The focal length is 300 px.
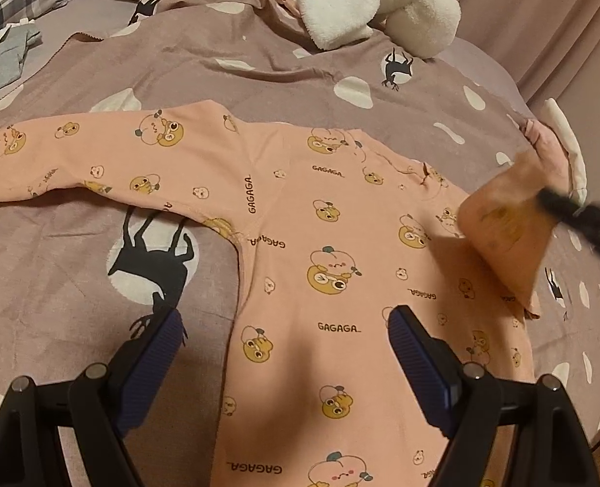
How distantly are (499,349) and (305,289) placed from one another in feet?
0.757

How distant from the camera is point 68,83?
0.233 m

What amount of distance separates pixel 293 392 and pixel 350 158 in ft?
0.811

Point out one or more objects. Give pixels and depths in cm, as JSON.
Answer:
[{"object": "bed", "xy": [44, 301], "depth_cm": 14.4}, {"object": "pink sleep suit", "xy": [328, 282], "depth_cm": 22.9}]

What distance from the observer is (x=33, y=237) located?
0.520 feet

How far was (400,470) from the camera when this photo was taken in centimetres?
16.4

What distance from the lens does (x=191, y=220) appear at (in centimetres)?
21.8

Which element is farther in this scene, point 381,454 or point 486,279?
point 486,279

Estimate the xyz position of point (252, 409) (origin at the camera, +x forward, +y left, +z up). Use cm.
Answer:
(16.1, 2.8, -10.1)

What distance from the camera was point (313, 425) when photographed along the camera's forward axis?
0.168 m

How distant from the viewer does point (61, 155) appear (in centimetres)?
19.8

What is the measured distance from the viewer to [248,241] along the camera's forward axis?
222 mm

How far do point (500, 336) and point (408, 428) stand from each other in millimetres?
165

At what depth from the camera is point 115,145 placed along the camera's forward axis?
0.224 meters

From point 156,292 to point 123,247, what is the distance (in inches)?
1.65

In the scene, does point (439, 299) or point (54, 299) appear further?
point (439, 299)

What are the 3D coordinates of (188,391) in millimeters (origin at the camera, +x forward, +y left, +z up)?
(156, 66, -90)

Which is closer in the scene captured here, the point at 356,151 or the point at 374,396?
the point at 374,396
